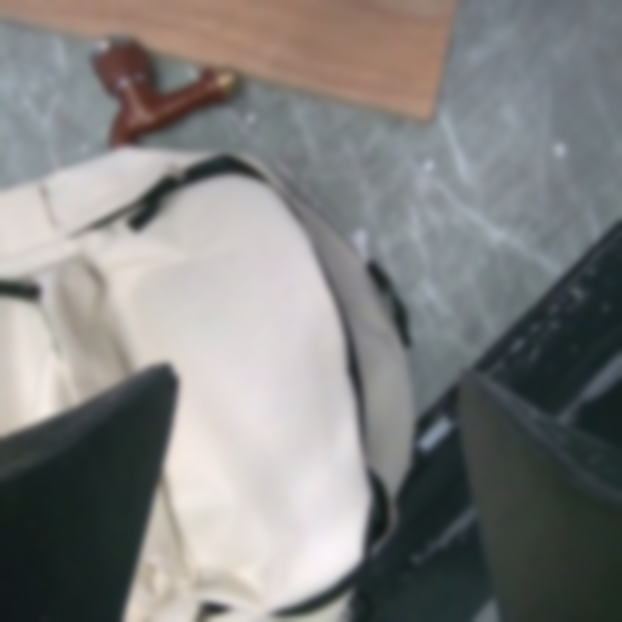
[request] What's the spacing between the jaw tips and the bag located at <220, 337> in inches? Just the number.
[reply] 8.0
